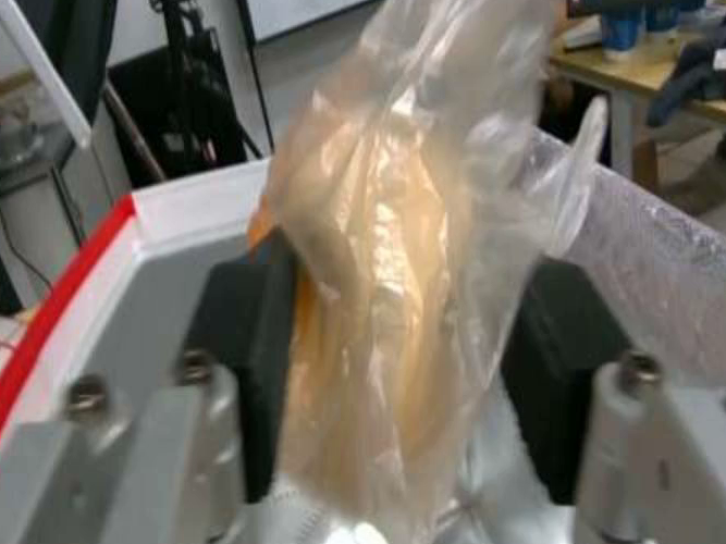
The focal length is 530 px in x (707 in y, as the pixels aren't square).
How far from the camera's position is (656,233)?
0.249 metres

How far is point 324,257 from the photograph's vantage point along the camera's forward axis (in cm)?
12.2

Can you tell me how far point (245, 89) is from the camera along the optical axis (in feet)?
7.685

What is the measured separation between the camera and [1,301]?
112.4 cm

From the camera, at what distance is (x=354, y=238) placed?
0.120 m

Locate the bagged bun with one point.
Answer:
[396,283]

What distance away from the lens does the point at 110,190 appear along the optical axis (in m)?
2.048

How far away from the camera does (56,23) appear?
3.292 feet

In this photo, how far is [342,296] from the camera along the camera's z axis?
12.0cm
